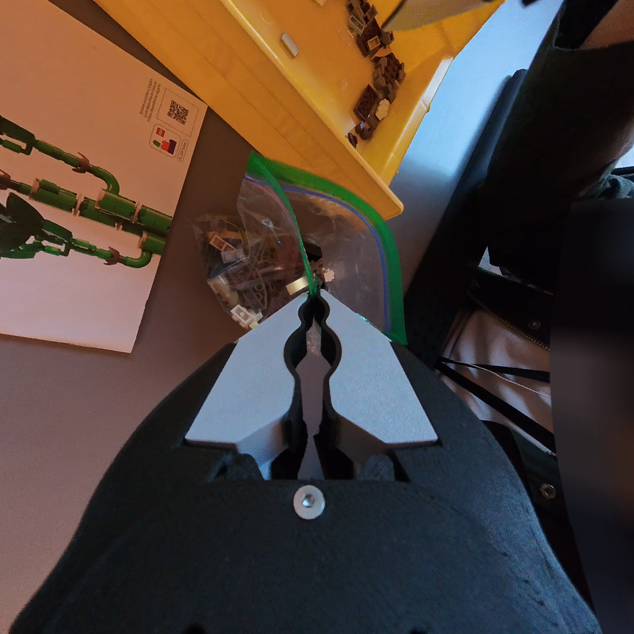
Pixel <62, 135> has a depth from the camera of 166 mm.
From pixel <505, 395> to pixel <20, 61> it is 496 mm.
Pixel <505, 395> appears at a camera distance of 322 mm.
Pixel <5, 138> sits 154 mm from the camera.
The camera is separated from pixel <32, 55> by 155 mm.
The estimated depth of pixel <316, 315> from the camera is 130 mm.
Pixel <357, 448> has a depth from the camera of 69 mm.
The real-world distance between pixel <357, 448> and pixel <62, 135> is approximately 245 mm.
